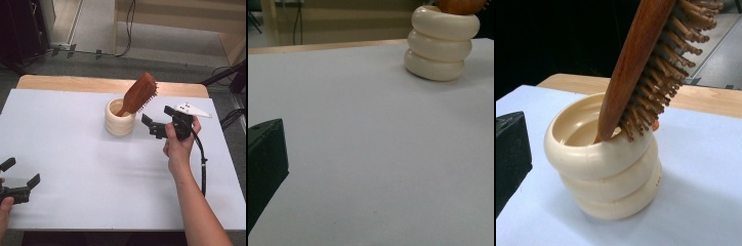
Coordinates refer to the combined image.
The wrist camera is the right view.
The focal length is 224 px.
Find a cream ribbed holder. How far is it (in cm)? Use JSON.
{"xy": [607, 164], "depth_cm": 17.6}
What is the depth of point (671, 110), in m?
0.351
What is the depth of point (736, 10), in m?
2.883
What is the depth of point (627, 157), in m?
0.181
